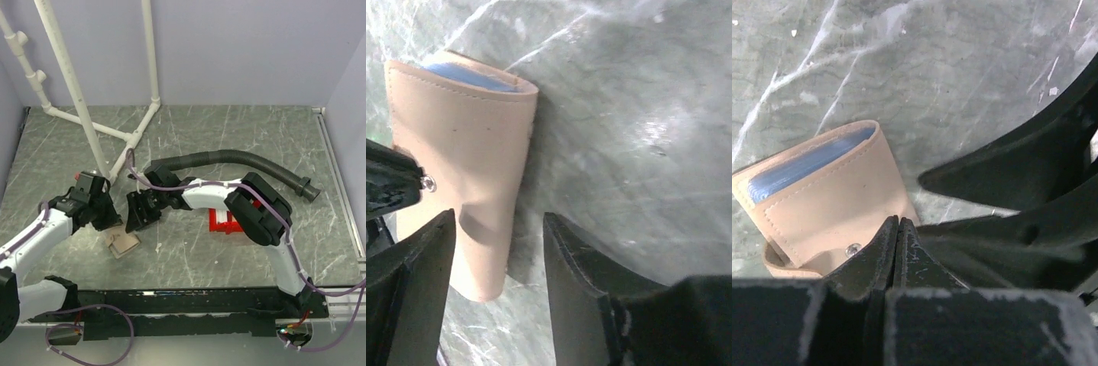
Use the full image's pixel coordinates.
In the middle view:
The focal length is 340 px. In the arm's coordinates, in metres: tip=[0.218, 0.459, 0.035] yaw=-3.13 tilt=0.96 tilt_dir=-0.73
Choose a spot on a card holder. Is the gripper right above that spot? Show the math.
Card holder: pixel (471, 154)
Where the gripper would land: (499, 218)
Gap right in the image ≈ -0.003 m
Gap up in the image ≈ 0.030 m
Image right, in the arm's axes = (cos(yaw), sin(yaw)) = (cos(-3.13), sin(-3.13)) = (-1.000, -0.012)
Image up, in the arm's axes = (-sin(yaw), cos(yaw)) = (0.012, -1.000)
Move = gap right × image right + gap up × image up = -0.003 × (-1.000, -0.012) + 0.030 × (0.012, -1.000) = (0.003, -0.030) m
Target = tip + move = (0.218, 0.459) + (0.003, -0.030) = (0.221, 0.429) m
Distance to move = √(0.003² + (-0.030)²) = 0.030 m
Lined up (within 0.02 m)? 0.030 ≥ 0.02, so no
